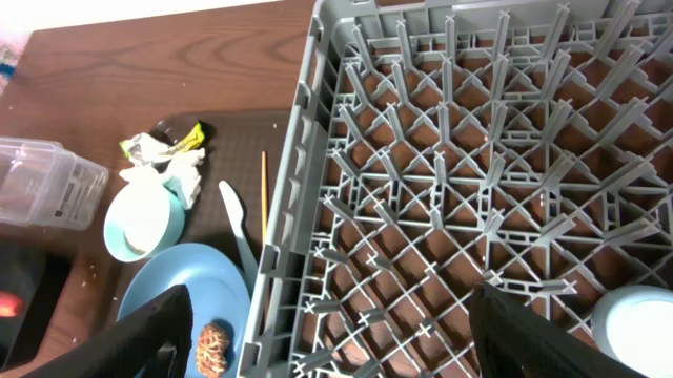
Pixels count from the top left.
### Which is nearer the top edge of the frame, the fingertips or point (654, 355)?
The fingertips.

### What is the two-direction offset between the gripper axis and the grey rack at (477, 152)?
Right by 6 inches, down by 2 inches.

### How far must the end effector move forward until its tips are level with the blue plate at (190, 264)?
Approximately 12 inches.

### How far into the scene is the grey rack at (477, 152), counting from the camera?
Approximately 15 inches.

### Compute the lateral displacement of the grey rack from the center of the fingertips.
Right by 6 inches.

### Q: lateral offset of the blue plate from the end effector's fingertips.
Left by 8 inches.

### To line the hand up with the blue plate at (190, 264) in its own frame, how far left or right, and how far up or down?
Left by 8 inches, down by 8 inches.

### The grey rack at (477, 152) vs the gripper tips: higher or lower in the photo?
Higher.

